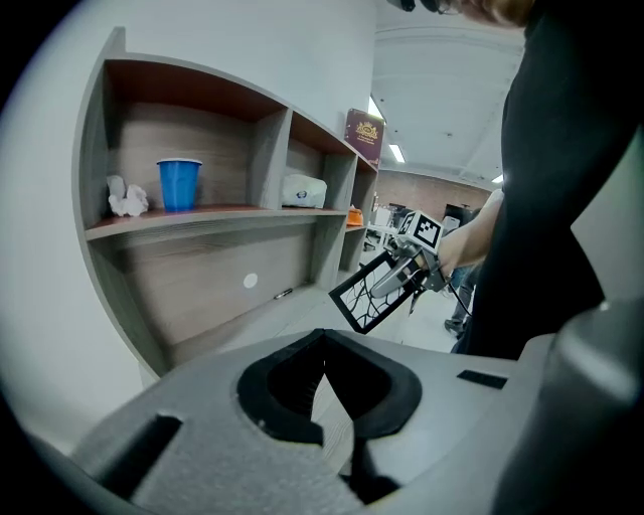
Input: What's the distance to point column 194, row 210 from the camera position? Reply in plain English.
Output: From the viewpoint of this photo, point column 194, row 210 is 197 mm away.
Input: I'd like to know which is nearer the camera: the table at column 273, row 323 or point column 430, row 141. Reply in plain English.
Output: Comparing the table at column 273, row 323 and point column 430, row 141, the smaller distance from the camera belongs to the table at column 273, row 323.
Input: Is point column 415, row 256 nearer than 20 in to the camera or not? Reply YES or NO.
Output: YES
